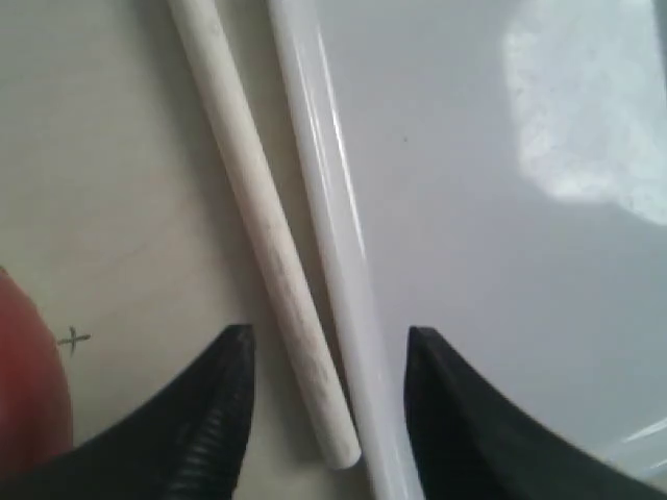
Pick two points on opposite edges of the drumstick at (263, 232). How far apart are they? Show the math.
True span ≈ 1.3 cm
Opposite edges: (249, 237), (287, 224)
Span in pixels = √((287 - 249)² + (237 - 224)²) = 40 px
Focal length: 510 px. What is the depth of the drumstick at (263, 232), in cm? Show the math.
Depth = focal length × true span / span in pixels = 510 × 1.3 / 40 = 16.6 cm
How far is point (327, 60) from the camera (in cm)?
18.2
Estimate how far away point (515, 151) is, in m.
0.21
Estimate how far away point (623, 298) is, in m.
0.23
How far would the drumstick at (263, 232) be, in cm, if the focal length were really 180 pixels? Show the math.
Depth = focal length × true span / span in pixels = 180 × 1.3 / 40 = 5.8 cm
